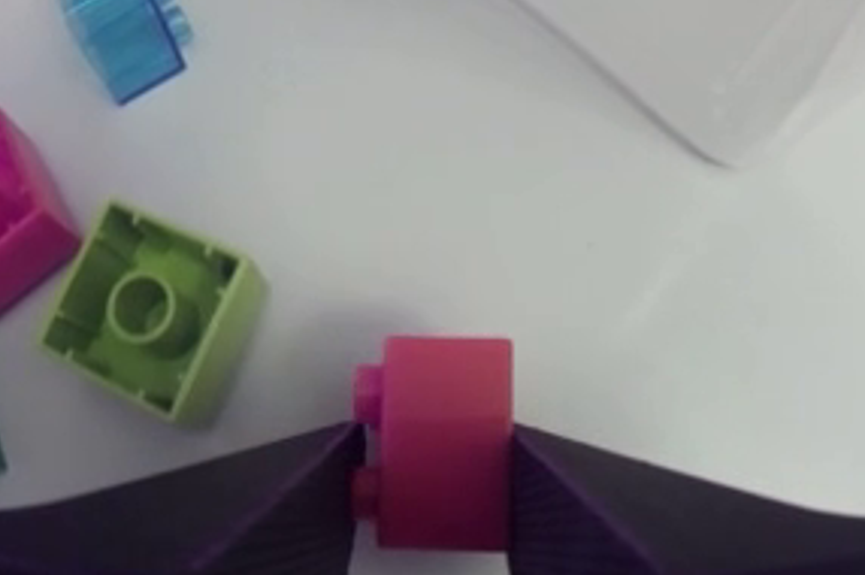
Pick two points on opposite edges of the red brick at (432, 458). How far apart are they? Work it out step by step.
Actual size ≈ 3.2 cm
Opposite edges: (432, 337), (432, 549)
Size in pixels = 549 - 337 = 212 px
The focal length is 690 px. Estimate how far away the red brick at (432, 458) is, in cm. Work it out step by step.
Distance from the camera = focal length × actual size / size in pixels = 690 × 3.2 / 212 = 10.4 cm
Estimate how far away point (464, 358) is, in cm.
10.1
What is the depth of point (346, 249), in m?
0.139
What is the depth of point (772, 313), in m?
0.137
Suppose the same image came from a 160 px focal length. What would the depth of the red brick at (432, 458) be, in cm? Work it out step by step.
Distance from the camera = focal length × actual size / size in pixels = 160 × 3.2 / 212 = 2.4 cm
